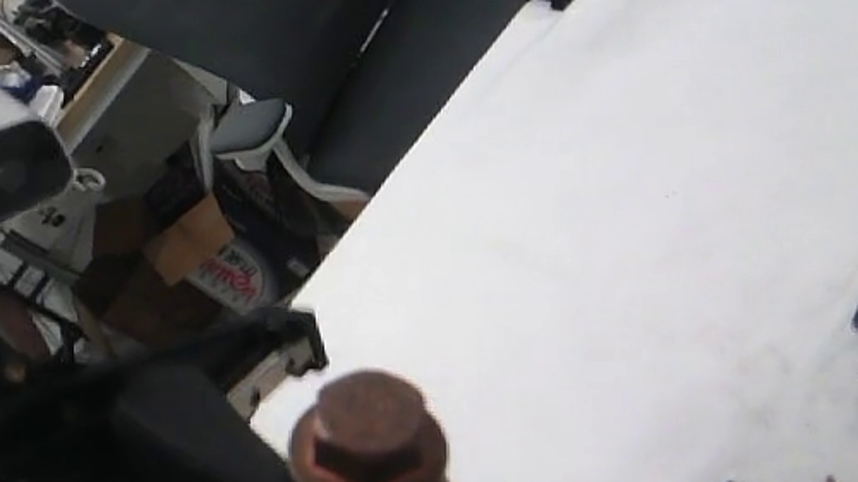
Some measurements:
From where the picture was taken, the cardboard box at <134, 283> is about two hundred six centimetres away.
